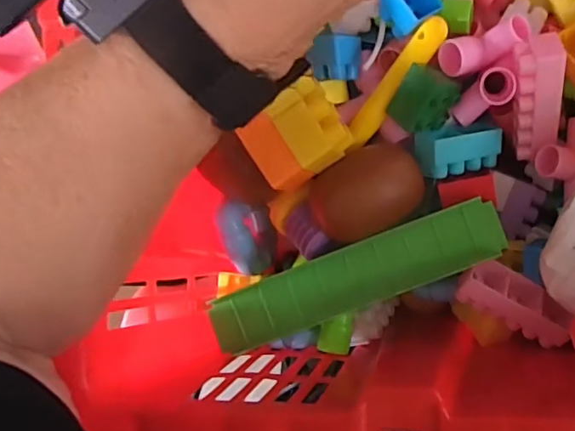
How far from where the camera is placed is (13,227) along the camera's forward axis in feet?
0.71

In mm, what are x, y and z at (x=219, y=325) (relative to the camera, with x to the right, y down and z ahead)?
(-37, 65, 334)

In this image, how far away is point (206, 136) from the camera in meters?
0.23

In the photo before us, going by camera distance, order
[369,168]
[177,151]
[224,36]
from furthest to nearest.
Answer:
[369,168], [177,151], [224,36]

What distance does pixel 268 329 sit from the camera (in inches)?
12.76

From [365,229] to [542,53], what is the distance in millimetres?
131

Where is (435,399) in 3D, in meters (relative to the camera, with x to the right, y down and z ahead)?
(0.063, 0.080, 0.222)

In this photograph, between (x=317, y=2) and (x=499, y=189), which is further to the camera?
(x=499, y=189)

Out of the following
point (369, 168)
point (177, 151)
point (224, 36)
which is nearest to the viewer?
point (224, 36)

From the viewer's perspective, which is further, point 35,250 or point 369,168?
point 369,168

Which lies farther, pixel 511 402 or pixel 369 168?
pixel 369 168

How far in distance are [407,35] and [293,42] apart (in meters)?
0.11

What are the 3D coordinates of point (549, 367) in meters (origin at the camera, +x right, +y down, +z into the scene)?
(0.146, 0.086, 0.278)

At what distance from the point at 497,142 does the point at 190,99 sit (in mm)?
178

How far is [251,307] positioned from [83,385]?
94 mm

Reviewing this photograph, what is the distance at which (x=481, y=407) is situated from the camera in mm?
235

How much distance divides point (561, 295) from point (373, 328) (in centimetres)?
11.4

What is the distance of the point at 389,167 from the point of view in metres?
0.30

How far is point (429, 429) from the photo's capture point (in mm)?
222

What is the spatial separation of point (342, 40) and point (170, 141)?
13.0 centimetres

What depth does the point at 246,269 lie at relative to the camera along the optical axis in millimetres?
345

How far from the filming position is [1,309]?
0.743ft

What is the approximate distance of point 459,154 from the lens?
301 mm
